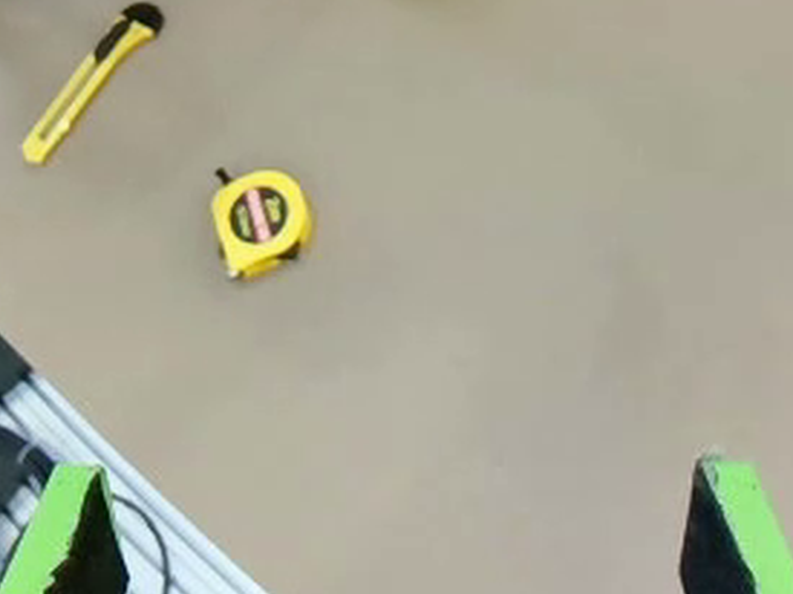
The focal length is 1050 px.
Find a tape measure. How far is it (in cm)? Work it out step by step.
Pixel: (260, 209)
Opposite edges: (260, 171), (260, 275)
Apparent span = 275 − 171 = 104 px
Physical span ≈ 6.5 cm
Depth = focal length × physical span / apparent span = 1050 × 6.5 / 104 = 65.6 cm
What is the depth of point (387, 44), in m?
0.705
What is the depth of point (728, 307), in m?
0.582
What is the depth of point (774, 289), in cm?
57.9
